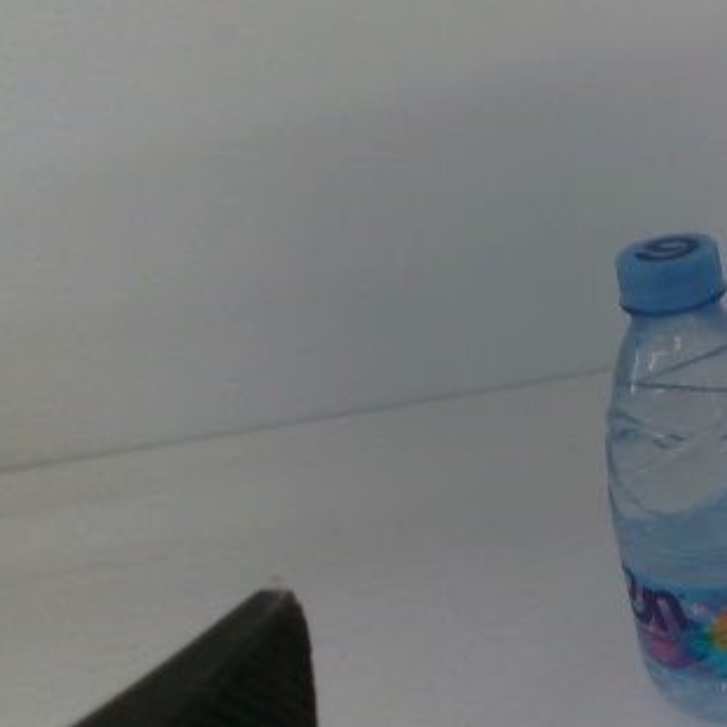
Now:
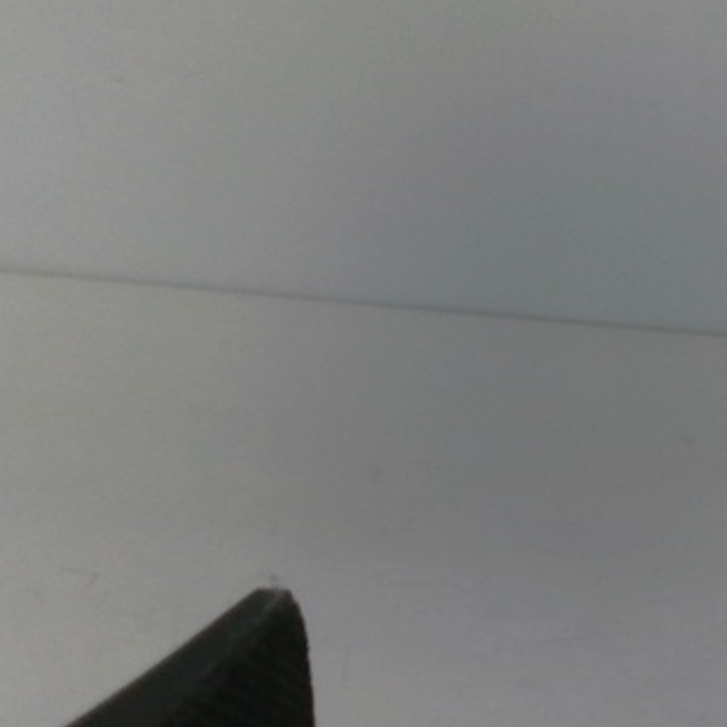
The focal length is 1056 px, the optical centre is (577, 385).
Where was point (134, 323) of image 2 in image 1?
[106, 485]
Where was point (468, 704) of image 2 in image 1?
[441, 651]
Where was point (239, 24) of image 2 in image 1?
[150, 221]
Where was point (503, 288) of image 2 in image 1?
[407, 381]
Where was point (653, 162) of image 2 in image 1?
[499, 250]
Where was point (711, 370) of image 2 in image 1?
[586, 399]
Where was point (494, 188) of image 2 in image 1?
[381, 301]
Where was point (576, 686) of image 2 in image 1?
[519, 619]
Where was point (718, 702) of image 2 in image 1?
[626, 600]
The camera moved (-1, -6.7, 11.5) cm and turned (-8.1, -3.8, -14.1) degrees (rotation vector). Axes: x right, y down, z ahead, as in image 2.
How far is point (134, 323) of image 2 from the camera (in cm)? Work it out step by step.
Same point in image 1: (106, 485)
Lens distortion: small
With the camera's turn undone = (106, 485) rotated by (8.1, 3.8, 14.1) degrees = (194, 230)
Disparity in y = 230 - 323 = -93 px
Pixels from centre = 230 - 385 = -155 px
Depth = (focal length × move down - pixels from centre × move ahead) / disparity = (1056 × (-6.7) - (-155) × 11.5) / (-93) = (-7075.2 - (-1782.5)) / (-93) = -5292.7 / (-93) = 56.9 cm
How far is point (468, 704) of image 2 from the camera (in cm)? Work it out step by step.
Same point in image 1: (441, 651)
Lens distortion: small
With the camera's turn undone = (441, 651) rotated by (8.1, 3.8, 14.1) degrees = (473, 466)
Disparity in y = 466 - 704 = -238 px
Pixels from centre = 466 - 385 = 81 px
Depth = (focal length × move down - pixels from centre × move ahead) / disparity = (1056 × (-6.7) - 81 × 11.5) / (-238) = (-7075.2 - 931.5) / (-238) = -8006.7 / (-238) = 33.6 cm
